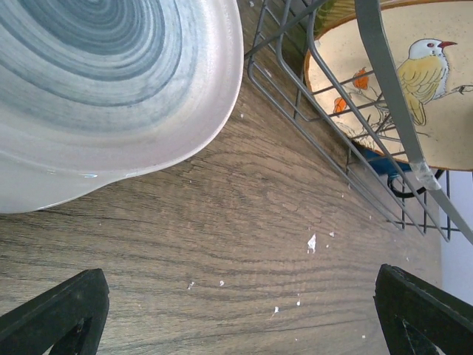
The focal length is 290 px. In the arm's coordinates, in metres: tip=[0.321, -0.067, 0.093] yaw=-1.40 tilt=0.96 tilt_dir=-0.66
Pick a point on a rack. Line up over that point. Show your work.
Rack: pixel (284, 29)
Where the gripper would land: (127, 263)
Gap right in the picture ~ 0.073 m
Gap up in the picture ~ 0.145 m
Picture right, in the arm's axes = (cos(yaw), sin(yaw)) = (cos(-1.40), sin(-1.40)) = (0.170, -0.985)
Picture up, in the arm's axes = (-sin(yaw), cos(yaw)) = (0.985, 0.170)
Move = gap right * picture right + gap up * picture up = 0.073 * (0.170, -0.985) + 0.145 * (0.985, 0.170) = (0.155, -0.047) m
New position = tip + move = (0.321, -0.067) + (0.155, -0.047) = (0.476, -0.114) m
Length of the move = sqrt(0.155**2 + (-0.047)**2) = 0.162 m
Lined up to begin with (within 0.02 m)? 0.162 >= 0.02, so no
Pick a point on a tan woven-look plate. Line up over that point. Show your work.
Tan woven-look plate: pixel (423, 29)
Where the gripper would land: (127, 263)
Gap right in the picture ~ 0.139 m
Gap up in the picture ~ 0.147 m
Picture right, in the arm's axes = (cos(yaw), sin(yaw)) = (cos(-1.40), sin(-1.40)) = (0.170, -0.985)
Picture up, in the arm's axes = (-sin(yaw), cos(yaw)) = (0.985, 0.170)
Move = gap right * picture right + gap up * picture up = 0.139 * (0.170, -0.985) + 0.147 * (0.985, 0.170) = (0.168, -0.112) m
New position = tip + move = (0.321, -0.067) + (0.168, -0.112) = (0.489, -0.179) m
Length of the move = sqrt(0.168**2 + (-0.112)**2) = 0.202 m
Lined up to begin with (within 0.02 m)? 0.202 >= 0.02, so no
